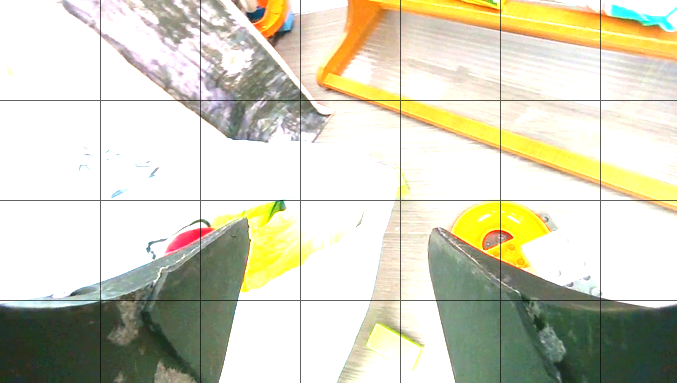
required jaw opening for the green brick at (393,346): 2.8 centimetres.
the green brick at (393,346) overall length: 5.1 centimetres.
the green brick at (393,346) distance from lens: 34.5 centimetres.
